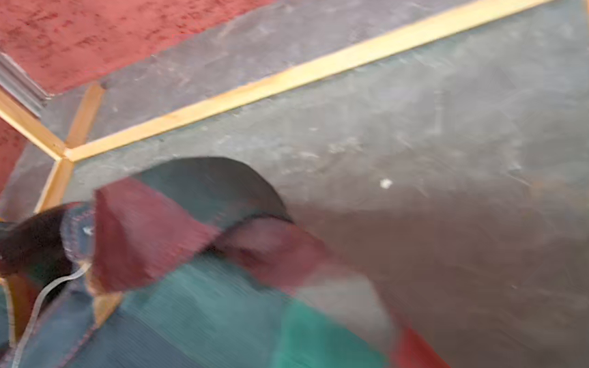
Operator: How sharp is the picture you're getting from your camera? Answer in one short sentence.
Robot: The picture is blurry, with the foreground smeared as if by motion.
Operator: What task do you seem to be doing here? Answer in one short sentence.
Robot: I seem to be handling a multicoloured patchwork cloth item near a wooden frame.
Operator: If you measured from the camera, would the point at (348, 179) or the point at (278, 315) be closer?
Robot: The point at (278, 315).
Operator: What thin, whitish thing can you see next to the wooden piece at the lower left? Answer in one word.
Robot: Cord
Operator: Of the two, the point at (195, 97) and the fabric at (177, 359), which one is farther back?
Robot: The point at (195, 97).
